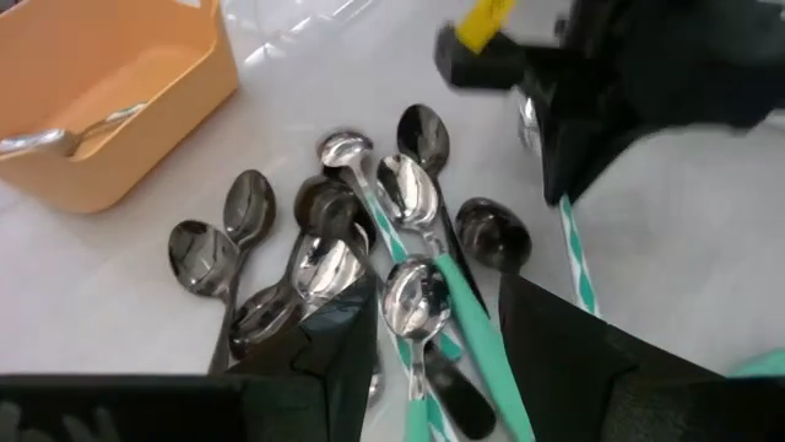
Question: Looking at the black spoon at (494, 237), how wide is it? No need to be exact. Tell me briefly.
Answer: Somewhere near 53 millimeters.

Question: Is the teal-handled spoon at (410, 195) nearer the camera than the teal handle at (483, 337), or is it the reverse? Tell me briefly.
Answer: The teal handle sits closer.

